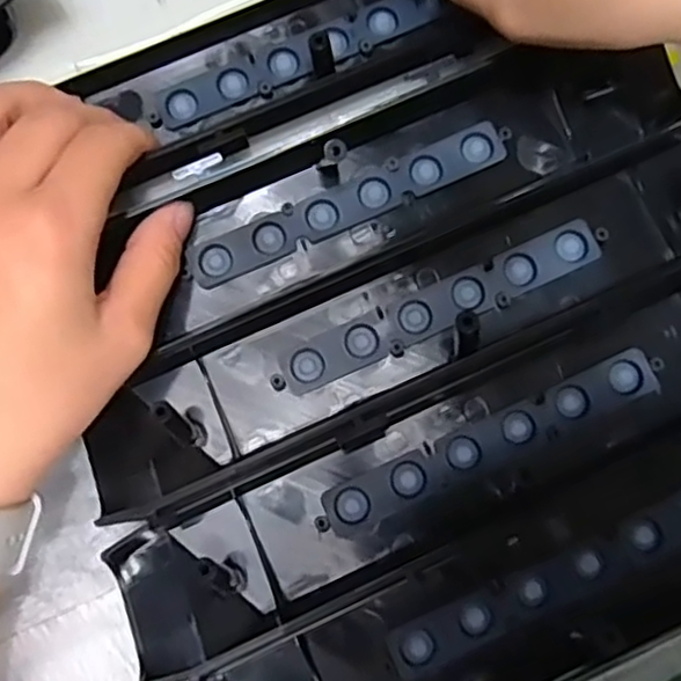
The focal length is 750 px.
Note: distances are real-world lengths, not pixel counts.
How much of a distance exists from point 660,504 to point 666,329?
6.3cm

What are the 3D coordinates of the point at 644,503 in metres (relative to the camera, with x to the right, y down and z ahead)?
(0.108, 0.057, 0.272)

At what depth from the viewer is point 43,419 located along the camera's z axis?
225mm

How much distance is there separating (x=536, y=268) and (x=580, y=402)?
0.052 meters

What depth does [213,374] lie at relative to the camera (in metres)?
0.281

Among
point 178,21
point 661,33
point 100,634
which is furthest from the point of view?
point 178,21

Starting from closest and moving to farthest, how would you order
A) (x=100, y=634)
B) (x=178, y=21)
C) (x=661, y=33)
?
(x=661, y=33) < (x=100, y=634) < (x=178, y=21)

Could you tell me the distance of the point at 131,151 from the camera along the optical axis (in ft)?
0.819

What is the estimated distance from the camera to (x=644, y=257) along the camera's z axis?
0.287 metres

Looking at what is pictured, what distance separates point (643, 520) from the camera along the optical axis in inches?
10.67

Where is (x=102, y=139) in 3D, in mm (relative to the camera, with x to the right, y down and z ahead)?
(-77, -65, 239)

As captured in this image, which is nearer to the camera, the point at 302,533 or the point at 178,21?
the point at 302,533

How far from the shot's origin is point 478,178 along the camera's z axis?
289 millimetres

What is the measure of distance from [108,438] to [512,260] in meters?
0.162

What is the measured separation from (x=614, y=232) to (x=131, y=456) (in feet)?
0.650

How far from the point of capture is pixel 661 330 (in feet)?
0.925

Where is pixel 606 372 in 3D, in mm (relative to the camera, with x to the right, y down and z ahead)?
(97, 11, 277)

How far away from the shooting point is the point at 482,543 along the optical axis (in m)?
0.270

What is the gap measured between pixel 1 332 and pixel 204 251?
0.087 m

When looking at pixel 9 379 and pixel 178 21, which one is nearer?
pixel 9 379

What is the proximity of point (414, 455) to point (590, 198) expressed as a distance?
121mm

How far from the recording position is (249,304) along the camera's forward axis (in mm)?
282

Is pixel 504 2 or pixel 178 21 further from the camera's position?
pixel 178 21
